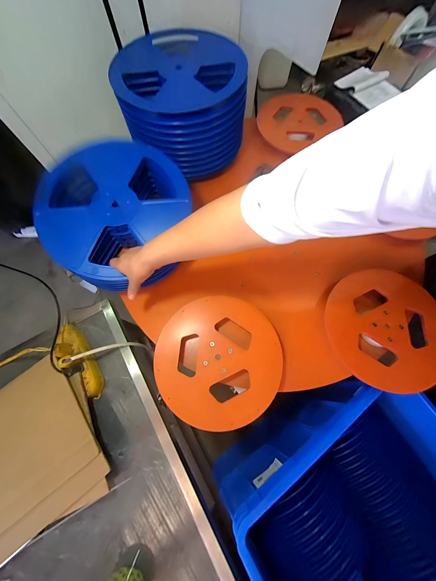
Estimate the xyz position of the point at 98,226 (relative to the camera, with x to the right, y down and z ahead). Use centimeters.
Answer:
(-25.1, -13.4, 44.4)

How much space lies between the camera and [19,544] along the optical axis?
15.29 inches

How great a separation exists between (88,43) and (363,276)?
934 mm

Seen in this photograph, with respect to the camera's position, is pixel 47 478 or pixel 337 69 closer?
pixel 47 478

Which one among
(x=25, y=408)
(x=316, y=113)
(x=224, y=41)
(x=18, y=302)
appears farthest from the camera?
(x=18, y=302)

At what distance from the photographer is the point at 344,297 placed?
507 millimetres

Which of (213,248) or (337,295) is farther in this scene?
(337,295)

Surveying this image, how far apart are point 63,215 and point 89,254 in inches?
3.89

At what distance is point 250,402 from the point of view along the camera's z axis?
0.43m

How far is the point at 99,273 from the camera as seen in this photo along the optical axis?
17.06 inches

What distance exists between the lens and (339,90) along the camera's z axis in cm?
135.0

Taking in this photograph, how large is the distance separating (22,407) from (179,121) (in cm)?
72.6

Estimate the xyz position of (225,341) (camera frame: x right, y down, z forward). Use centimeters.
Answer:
(1.6, 11.4, 47.3)

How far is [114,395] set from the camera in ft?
1.71

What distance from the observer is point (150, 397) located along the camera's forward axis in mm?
534

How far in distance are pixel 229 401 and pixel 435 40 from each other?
2242 millimetres

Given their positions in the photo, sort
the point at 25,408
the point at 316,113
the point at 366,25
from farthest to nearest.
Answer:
the point at 366,25 > the point at 316,113 > the point at 25,408

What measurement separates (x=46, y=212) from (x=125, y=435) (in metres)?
0.52

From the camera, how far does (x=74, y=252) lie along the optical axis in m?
0.43

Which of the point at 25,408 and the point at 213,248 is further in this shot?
the point at 25,408

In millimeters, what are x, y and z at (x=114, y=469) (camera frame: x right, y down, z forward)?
(-230, 400, 468)

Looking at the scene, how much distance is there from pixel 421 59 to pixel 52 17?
1.90 m

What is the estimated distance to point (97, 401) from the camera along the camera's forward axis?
0.51m
